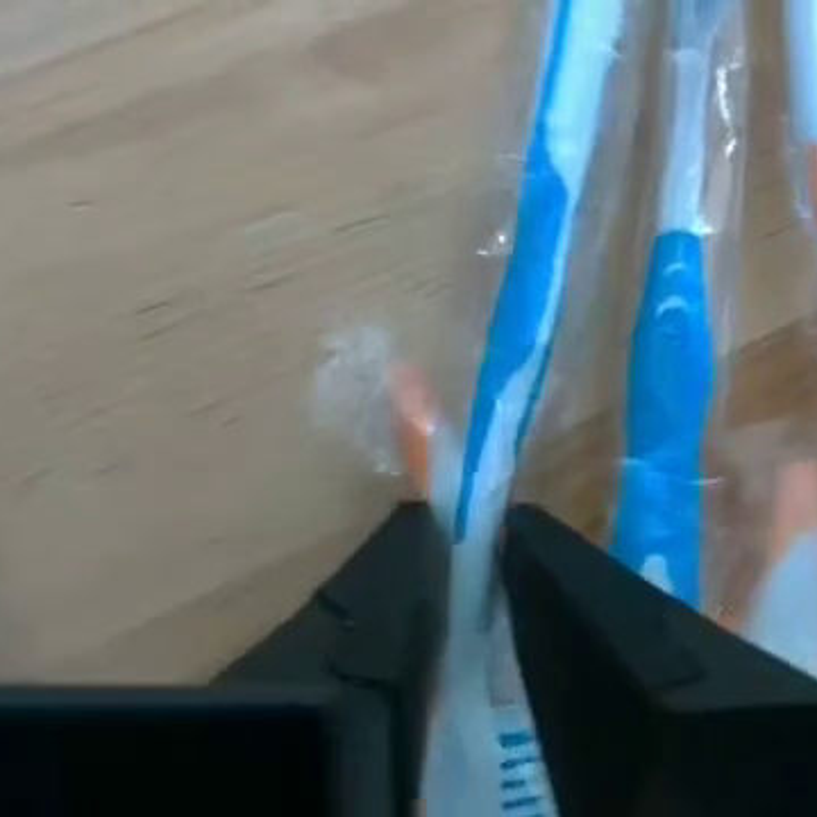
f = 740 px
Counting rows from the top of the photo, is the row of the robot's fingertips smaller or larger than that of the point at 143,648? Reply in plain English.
The row number is smaller for the robot's fingertips.
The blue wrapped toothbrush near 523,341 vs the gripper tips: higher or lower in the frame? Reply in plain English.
In the frame, the blue wrapped toothbrush near 523,341 appears higher than the gripper tips.
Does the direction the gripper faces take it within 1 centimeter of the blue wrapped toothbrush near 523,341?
no
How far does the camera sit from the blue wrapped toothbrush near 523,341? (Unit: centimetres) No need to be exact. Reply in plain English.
Close to 11 centimeters.
